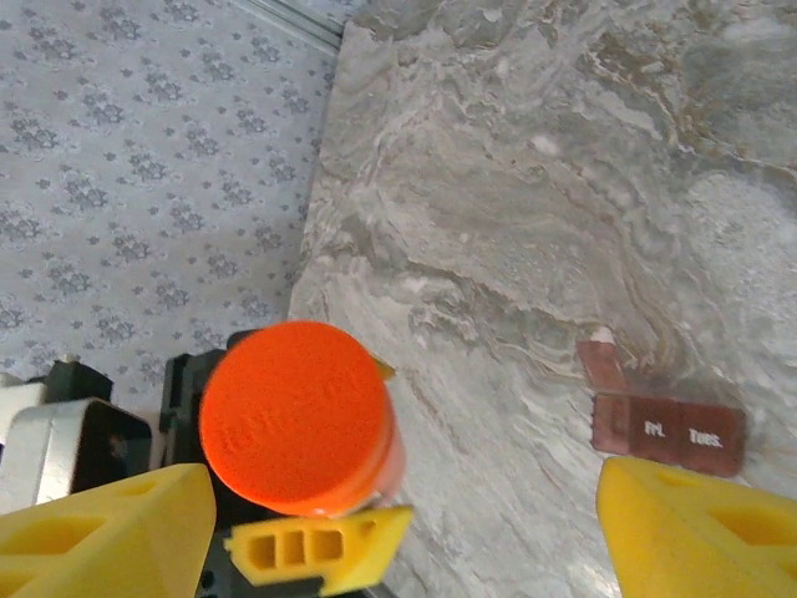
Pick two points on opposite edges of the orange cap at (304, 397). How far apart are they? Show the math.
True size ≈ 4.9 cm
Endpoints: (264, 505), (331, 326)
Apparent size = √((331 - 264)² + (505 - 326)²) = 191 px
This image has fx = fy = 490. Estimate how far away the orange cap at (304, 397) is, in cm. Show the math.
Depth = focal length · true size / apparent size = 490 · 4.9 / 191 = 12.6 cm
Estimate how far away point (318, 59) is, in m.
0.820
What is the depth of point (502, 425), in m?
0.414
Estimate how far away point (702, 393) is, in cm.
29.9
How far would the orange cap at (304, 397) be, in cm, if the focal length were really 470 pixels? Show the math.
Depth = focal length · true size / apparent size = 470 · 4.9 / 191 = 12.1 cm
